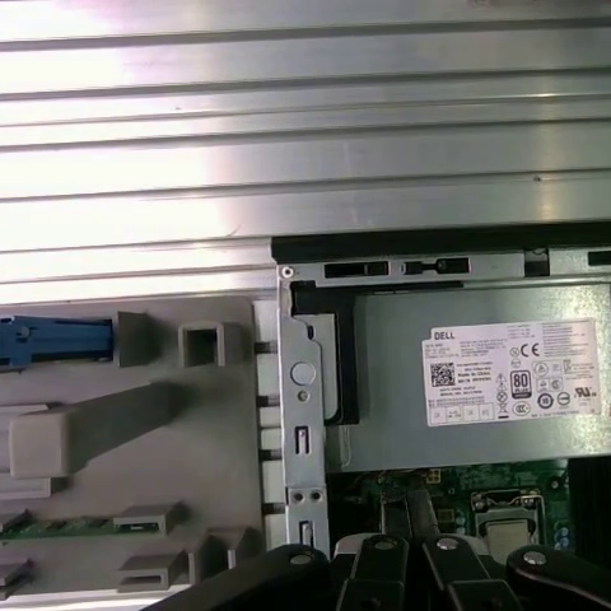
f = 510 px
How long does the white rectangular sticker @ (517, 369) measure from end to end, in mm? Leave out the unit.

76

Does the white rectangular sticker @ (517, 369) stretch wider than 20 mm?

yes

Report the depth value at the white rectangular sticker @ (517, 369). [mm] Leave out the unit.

220

